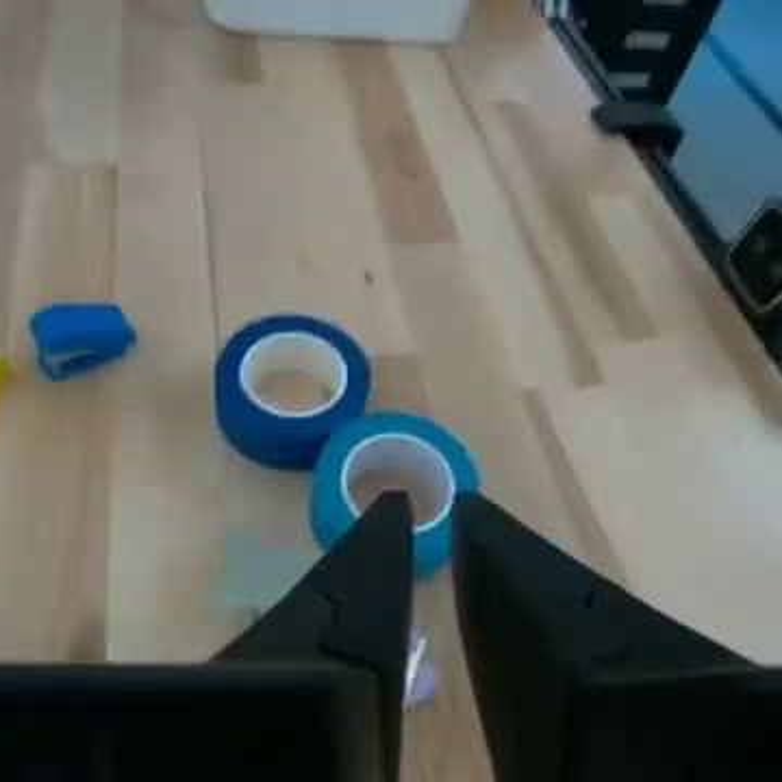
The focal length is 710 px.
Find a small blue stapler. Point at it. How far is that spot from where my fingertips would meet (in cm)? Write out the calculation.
Where the fingertips would meet: at (435, 520), depth ≈ 11.0 cm
Small blue stapler: at (79, 342), depth ≈ 28.4 cm
Forward = object depth − fingertip depth = 28.4 − 11.0 = 17.4 cm
Right of the fingertips ≈ -12.8 cm
Down from the fingertips ≈ -4.2 cm
Total distance = √(forward² + right² + down²) = √(17.4² + (-12.8)² + (-4.2)²) = 22.0 cm
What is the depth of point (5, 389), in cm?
28.8
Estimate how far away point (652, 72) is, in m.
0.745
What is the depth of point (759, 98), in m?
2.197
